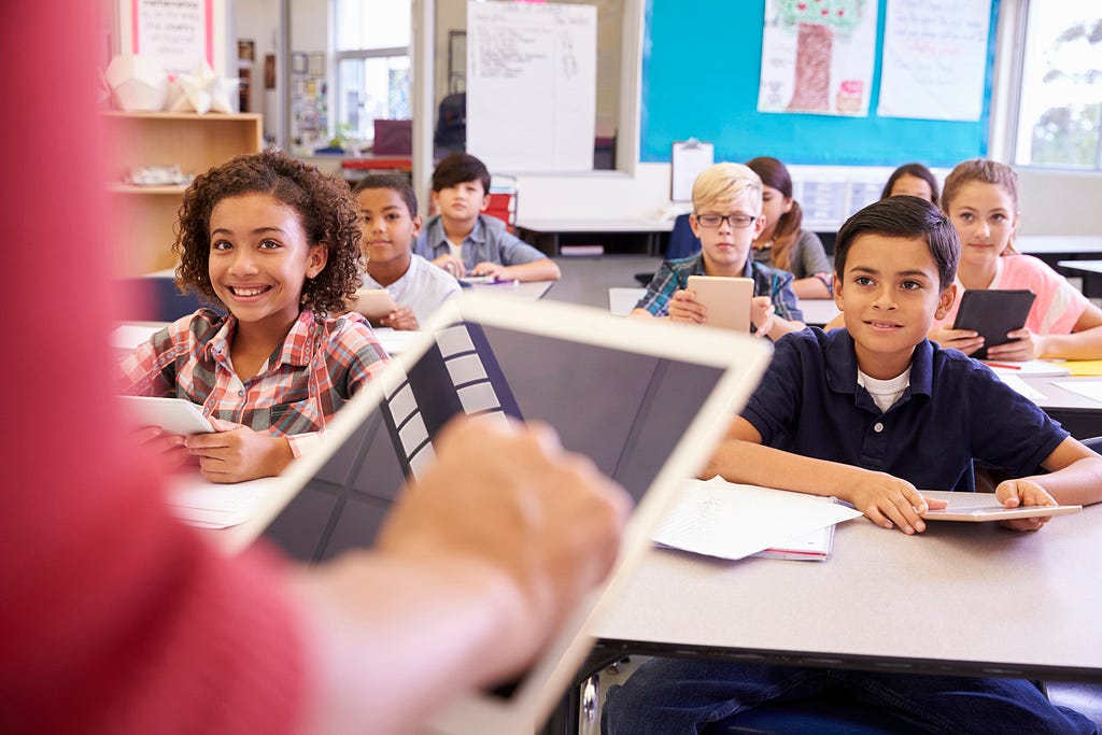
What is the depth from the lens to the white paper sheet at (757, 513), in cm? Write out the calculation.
Edges: (688, 484), (860, 516)
True size across the line of sight ≈ 26.5 cm
Size in pixels = √((860 - 688)² + (516 - 484)²) = 175 px
Focal length ≈ 1050 px
Depth = focal length × true size / size in pixels = 1050 × 26.5 / 175 = 159.0 cm
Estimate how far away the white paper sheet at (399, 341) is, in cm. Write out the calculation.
Edges: (373, 331), (418, 336)
True size across the line of sight ≈ 12.6 cm
Size in pixels = √((418 - 373)² + (336 - 331)²) = 45 px
Depth = focal length × true size / size in pixels = 1050 × 12.6 / 45 = 294.0 cm
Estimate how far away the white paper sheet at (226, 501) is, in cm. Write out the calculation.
Edges: (170, 487), (278, 492)
True size across the line of sight ≈ 15.7 cm
Size in pixels = √((278 - 170)² + (492 - 487)²) = 108 px
Depth = focal length × true size / size in pixels = 1050 × 15.7 / 108 = 152.6 cm
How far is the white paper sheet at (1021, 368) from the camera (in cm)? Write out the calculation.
Edges: (990, 368), (1067, 368)
True size across the line of sight ≈ 20.9 cm
Size in pixels = 1067 - 990 = 77 px
Depth = focal length × true size / size in pixels = 1050 × 20.9 / 77 = 285.0 cm
